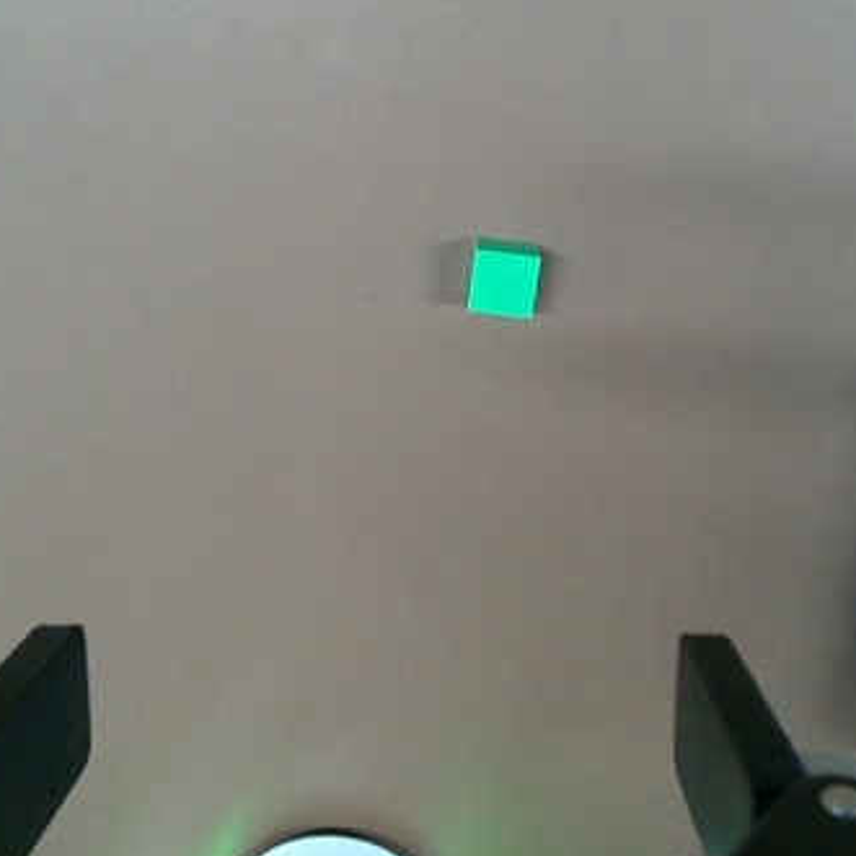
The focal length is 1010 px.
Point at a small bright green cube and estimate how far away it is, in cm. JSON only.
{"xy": [505, 267], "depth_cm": 53.8}
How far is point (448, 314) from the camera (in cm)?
56.1
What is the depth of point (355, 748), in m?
0.645
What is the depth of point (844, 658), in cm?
61.1
